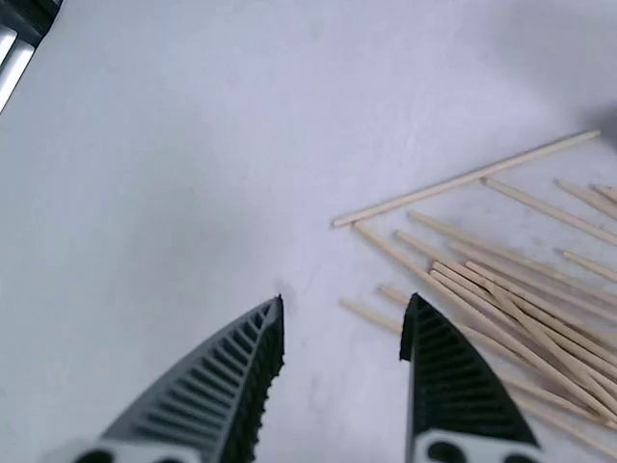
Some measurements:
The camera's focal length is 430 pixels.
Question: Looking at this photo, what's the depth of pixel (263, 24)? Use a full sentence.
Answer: From where the picture was taken, pixel (263, 24) is about 39.0 cm away.

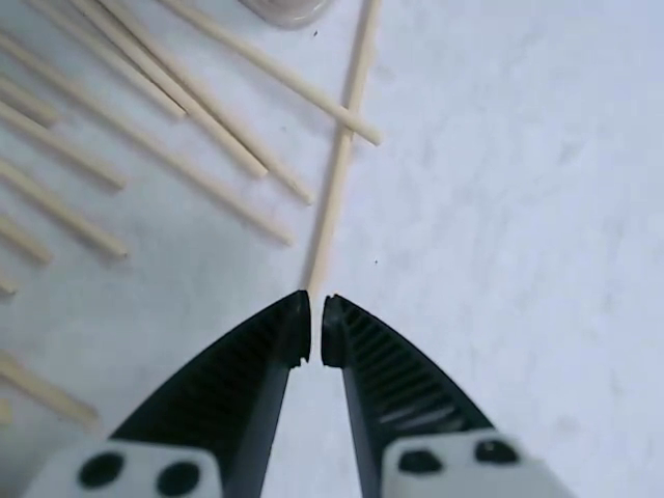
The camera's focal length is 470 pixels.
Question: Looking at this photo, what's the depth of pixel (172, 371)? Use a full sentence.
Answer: From where the picture was taken, pixel (172, 371) is about 17.0 cm away.

